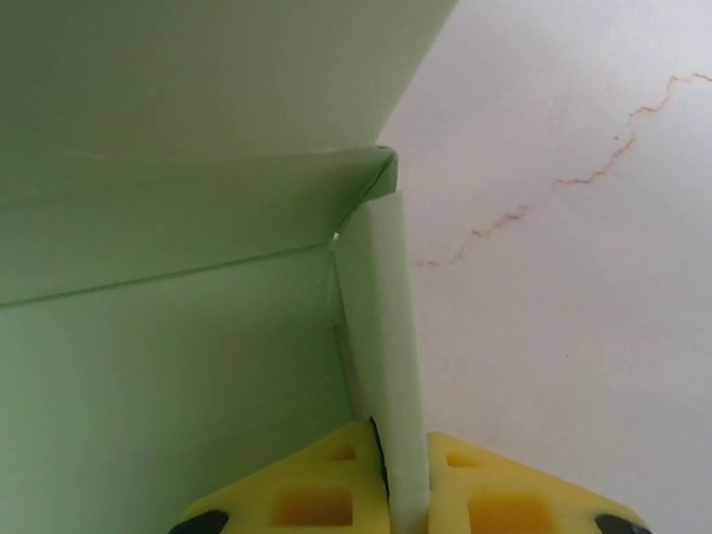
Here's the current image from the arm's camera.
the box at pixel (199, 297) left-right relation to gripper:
Left.
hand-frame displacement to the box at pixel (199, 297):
4.0 cm to the left, 2.5 cm up and 1.5 cm forward.
